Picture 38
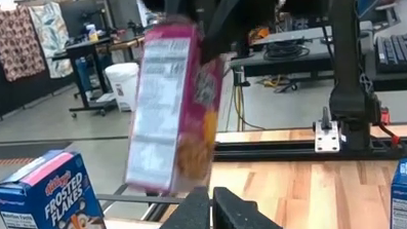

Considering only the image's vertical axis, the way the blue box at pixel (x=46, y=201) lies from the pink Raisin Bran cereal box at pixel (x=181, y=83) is down.
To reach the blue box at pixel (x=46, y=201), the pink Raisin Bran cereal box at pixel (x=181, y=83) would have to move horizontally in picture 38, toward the left.
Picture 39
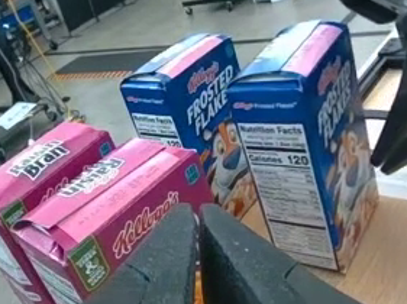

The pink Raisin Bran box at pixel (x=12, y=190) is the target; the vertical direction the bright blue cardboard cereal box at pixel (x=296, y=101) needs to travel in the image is down.
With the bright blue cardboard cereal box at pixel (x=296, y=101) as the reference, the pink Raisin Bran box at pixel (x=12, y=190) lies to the left in the picture.
